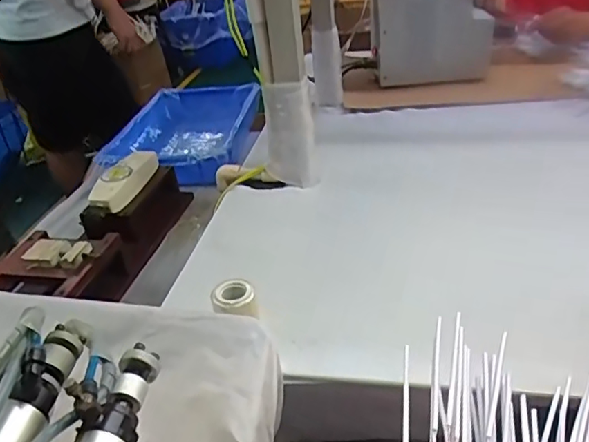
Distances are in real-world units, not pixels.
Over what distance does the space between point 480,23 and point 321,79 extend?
407mm

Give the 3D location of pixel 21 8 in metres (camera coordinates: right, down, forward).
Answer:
(-0.721, -0.561, 1.452)

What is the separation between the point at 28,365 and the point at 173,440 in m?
0.170

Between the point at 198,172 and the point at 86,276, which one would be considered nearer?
the point at 86,276

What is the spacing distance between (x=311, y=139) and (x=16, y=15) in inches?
41.99

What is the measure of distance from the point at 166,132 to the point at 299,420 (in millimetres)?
1004

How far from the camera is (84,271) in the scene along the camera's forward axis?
784 millimetres

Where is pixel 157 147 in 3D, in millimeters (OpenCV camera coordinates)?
(-333, -180, 1344)

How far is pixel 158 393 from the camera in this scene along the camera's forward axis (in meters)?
0.510

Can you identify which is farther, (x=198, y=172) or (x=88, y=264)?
(x=198, y=172)

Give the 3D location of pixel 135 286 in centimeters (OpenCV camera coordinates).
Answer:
(-26.8, 11.0, 92.4)

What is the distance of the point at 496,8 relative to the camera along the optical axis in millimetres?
1233

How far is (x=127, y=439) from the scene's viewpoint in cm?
35.9

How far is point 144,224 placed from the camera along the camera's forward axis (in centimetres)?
99.0

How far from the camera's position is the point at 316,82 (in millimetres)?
1185

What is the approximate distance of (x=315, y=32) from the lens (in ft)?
3.571

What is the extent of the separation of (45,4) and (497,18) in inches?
44.15

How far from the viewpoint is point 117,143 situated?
4.089 feet

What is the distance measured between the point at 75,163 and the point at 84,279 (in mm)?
1024

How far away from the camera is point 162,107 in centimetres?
146.2

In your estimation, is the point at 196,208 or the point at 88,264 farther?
the point at 196,208

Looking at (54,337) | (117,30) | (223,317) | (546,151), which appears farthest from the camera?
(117,30)

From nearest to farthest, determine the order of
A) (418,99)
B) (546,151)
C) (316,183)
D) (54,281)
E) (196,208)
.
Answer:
(54,281) → (316,183) → (546,151) → (196,208) → (418,99)
